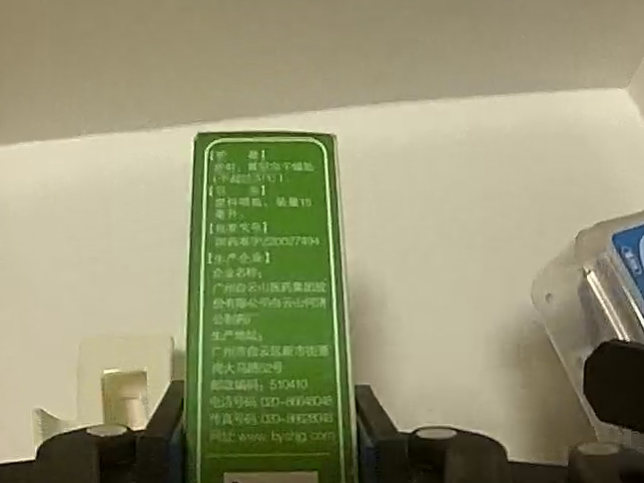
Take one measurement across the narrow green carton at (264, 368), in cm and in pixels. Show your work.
True size ≈ 2.8 cm
Edge pixels: (186, 368), (350, 368)
Size in pixels = 350 − 186 = 164 px
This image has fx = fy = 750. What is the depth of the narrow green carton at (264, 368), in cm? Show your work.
Depth = focal length × true size ÷ size in pixels = 750 × 2.8 ÷ 164 = 12.8 cm
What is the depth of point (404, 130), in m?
0.32
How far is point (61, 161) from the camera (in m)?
0.30
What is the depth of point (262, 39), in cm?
28.1
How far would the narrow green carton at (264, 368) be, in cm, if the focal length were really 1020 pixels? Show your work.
Depth = focal length × true size ÷ size in pixels = 1020 × 2.8 ÷ 164 = 17.4 cm
